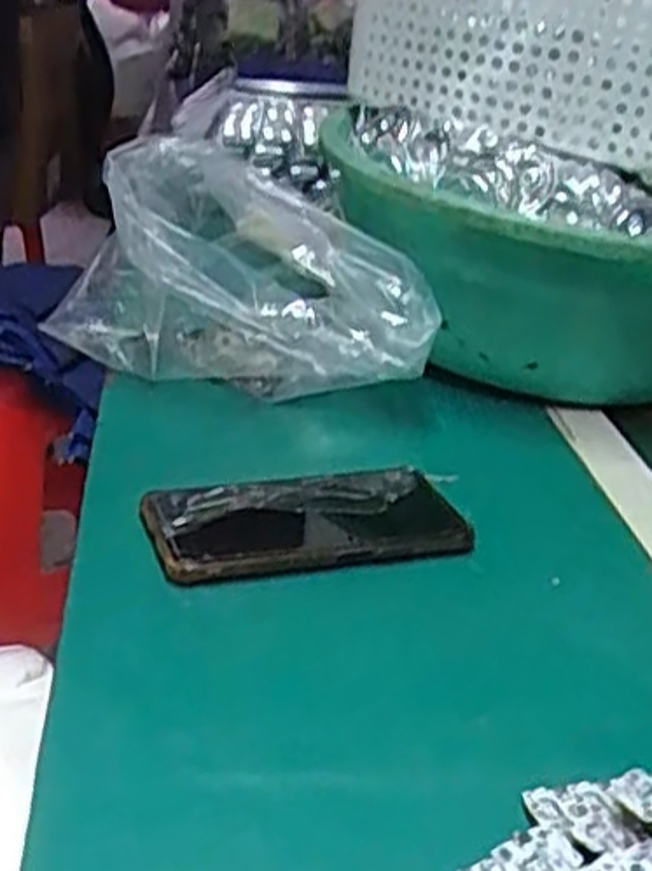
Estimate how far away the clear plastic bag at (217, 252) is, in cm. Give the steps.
Endpoints: (108, 194), (441, 325)
Physical size ≈ 23.4 cm
Size in pixels = √((441 - 108)² + (325 - 194)²) = 358 px
Focal length ≈ 1100 px
Depth = focal length × physical size / size in pixels = 1100 × 23.4 / 358 = 71.9 cm
